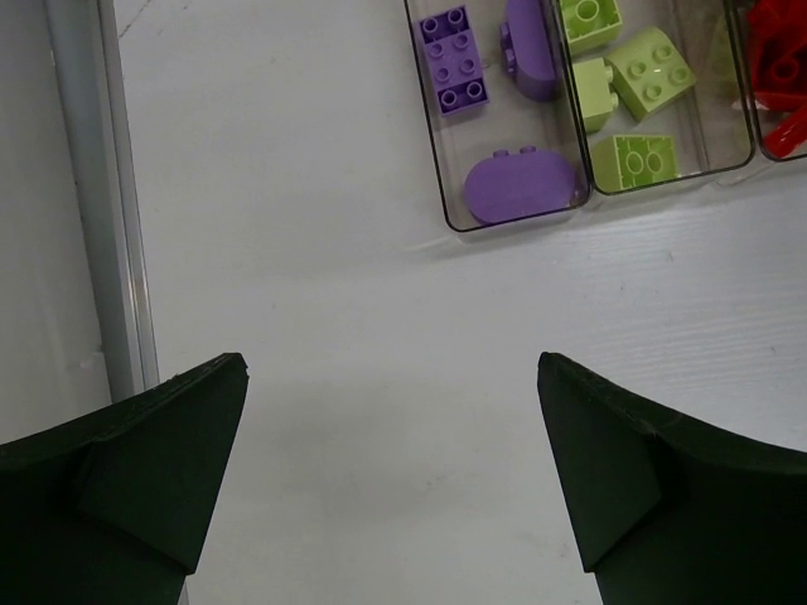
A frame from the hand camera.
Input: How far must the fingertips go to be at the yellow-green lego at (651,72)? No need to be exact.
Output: about 25 centimetres
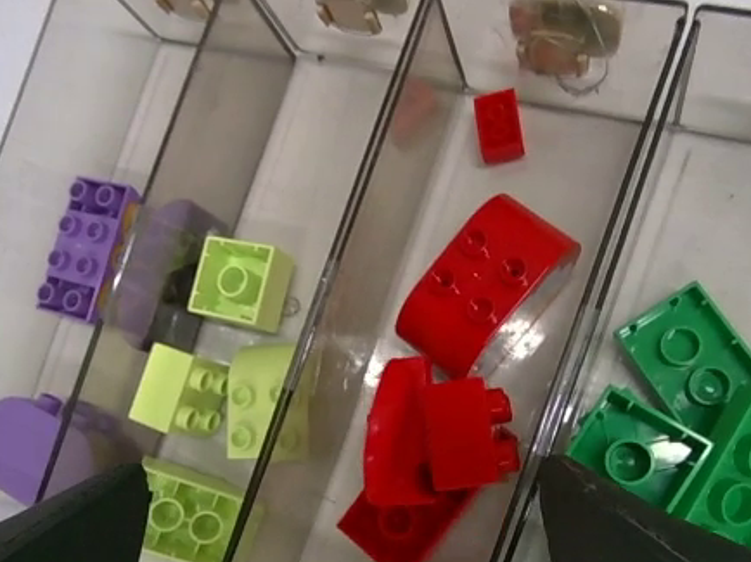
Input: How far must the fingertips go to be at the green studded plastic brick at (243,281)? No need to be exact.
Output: about 14 centimetres
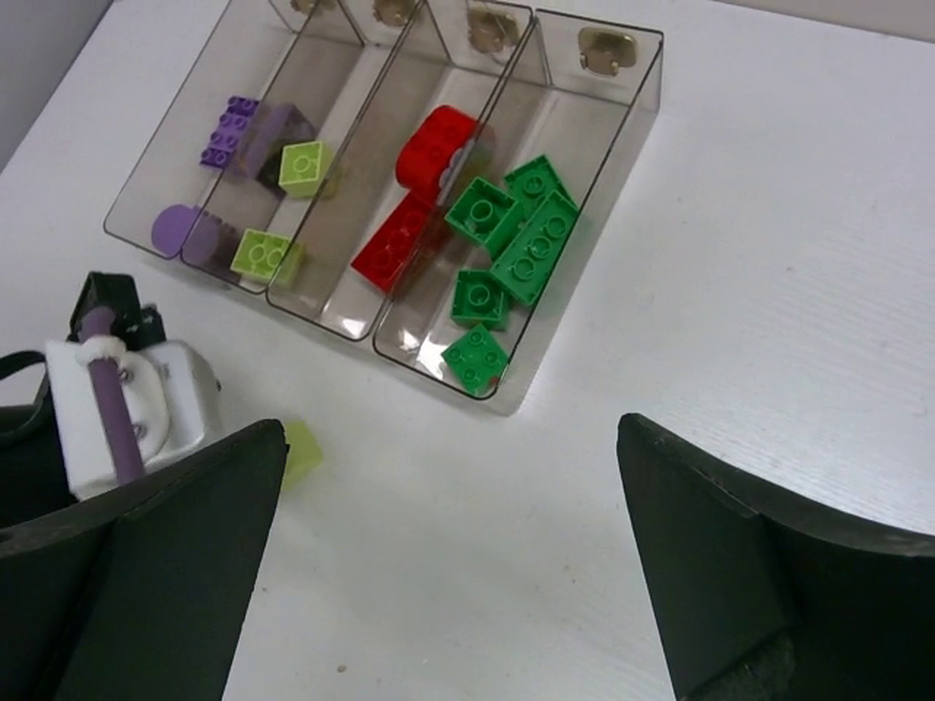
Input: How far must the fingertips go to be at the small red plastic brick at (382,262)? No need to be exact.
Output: about 24 centimetres
